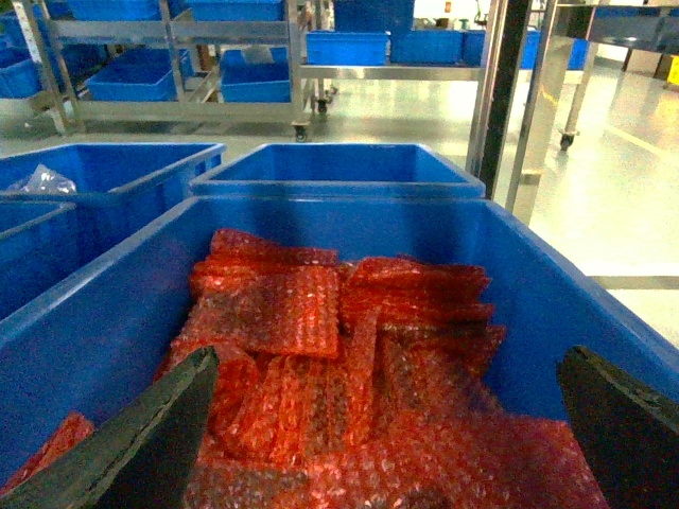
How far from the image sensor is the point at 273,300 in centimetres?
39.6

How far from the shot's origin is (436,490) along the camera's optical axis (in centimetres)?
21.6

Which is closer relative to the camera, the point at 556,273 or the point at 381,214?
the point at 556,273

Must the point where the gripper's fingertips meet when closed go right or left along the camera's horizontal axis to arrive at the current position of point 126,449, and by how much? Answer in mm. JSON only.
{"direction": "left", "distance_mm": 44}

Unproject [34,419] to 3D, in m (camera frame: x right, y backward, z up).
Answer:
(-0.170, -0.231, -0.085)

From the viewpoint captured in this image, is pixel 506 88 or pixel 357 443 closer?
pixel 357 443

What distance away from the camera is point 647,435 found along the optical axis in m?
0.076

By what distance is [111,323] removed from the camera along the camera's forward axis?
0.302m

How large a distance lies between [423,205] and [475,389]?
222 millimetres

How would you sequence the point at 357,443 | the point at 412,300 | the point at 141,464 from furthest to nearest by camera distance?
the point at 412,300, the point at 357,443, the point at 141,464

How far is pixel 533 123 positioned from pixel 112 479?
2.548 ft

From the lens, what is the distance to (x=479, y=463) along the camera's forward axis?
22.8cm

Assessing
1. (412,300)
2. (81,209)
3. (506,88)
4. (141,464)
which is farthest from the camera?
(506,88)

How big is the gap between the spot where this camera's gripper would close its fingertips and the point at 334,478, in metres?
0.156

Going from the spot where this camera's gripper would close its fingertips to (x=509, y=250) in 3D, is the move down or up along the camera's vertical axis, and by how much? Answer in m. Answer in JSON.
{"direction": "up", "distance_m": 0.035}

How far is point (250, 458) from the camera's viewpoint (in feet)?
0.833

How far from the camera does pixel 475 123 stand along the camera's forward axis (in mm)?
752

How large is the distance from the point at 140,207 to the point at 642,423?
0.606 meters

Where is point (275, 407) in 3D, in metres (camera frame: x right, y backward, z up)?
(-0.048, -0.287, -0.097)

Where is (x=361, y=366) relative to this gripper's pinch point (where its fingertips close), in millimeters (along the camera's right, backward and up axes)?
(2, -224, -55)

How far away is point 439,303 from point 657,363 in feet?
0.697

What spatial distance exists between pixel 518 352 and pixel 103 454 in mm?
348

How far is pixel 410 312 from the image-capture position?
0.401 m

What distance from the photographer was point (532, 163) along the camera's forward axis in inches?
29.06

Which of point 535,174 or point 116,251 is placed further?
point 535,174

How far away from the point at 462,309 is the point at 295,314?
0.520 feet

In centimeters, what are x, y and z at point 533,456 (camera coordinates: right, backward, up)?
(10.2, -23.2, -10.6)
